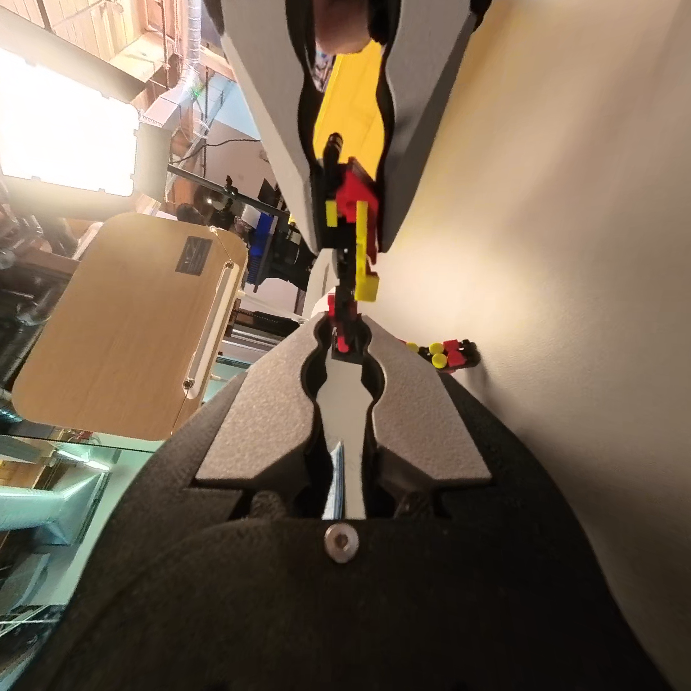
[request] please estimate depth for the table located at [561, 262]
[reply] 12.6 centimeters
[request] how far away is the spot at pixel [638, 3] from the table located at [561, 262]
[reply] 11.8 centimeters
[request] Quick one: depth of the spot at pixel [638, 3]?
[reply] 12.7 centimeters
[request] What's the camera's distance to the spot at pixel [588, 150]?
[reply] 12.9 centimeters
[request] Tell me how far into the scene the spot at pixel [336, 64] sits, measured from the camera.
[reply] 28.5 centimeters
